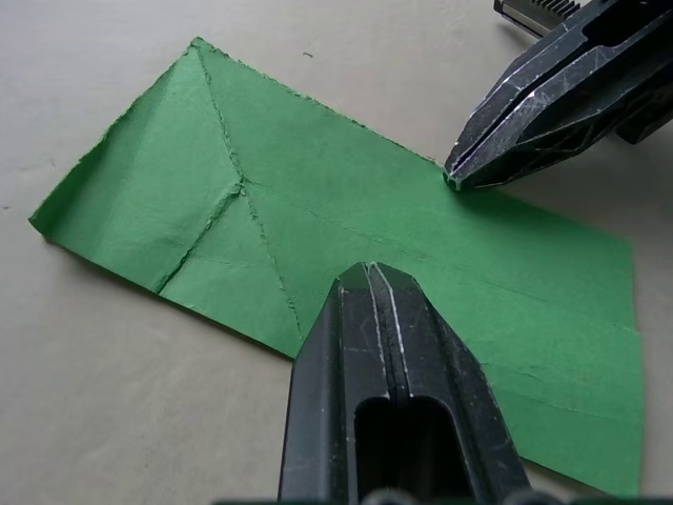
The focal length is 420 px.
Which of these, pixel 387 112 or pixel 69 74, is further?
pixel 387 112

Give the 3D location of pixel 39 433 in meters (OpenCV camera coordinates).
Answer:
(-0.057, 0.035, 0.078)

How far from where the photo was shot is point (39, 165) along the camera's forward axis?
96 millimetres

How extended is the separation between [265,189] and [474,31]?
11.9 centimetres

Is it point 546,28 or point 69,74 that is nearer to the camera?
point 69,74

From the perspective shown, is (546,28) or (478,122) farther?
(546,28)

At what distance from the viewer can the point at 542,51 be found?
0.397 ft

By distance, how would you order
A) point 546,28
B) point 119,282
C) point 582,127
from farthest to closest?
point 546,28 > point 582,127 > point 119,282

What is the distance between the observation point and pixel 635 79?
10.9cm

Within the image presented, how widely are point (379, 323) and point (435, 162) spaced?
2.87 inches

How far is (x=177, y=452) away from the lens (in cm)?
8.1

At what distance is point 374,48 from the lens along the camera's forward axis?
0.14m

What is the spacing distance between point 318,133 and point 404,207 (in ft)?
0.11

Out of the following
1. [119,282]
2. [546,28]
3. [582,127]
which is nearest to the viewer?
[119,282]

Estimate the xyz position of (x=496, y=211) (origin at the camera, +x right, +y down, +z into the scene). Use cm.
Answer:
(4.8, -1.2, 12.5)

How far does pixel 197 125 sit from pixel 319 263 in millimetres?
49

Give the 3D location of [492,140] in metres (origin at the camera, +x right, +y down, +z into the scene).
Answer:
(0.044, -0.031, 0.116)

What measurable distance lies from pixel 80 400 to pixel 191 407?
0.02 m

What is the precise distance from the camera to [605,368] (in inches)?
4.17

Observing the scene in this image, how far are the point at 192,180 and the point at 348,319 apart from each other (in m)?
0.06

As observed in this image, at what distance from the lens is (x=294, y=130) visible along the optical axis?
11.6 cm

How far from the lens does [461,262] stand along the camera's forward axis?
4.39 inches

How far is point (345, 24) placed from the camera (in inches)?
5.74
